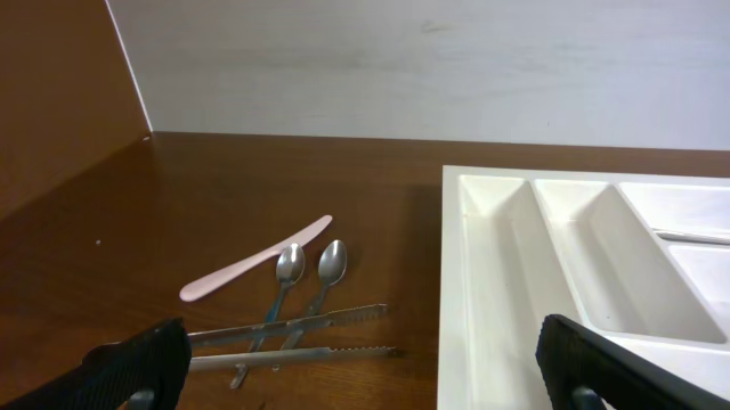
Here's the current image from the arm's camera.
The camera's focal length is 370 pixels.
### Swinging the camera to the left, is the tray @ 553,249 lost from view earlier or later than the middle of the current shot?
Earlier

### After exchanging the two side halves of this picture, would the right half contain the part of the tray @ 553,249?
No

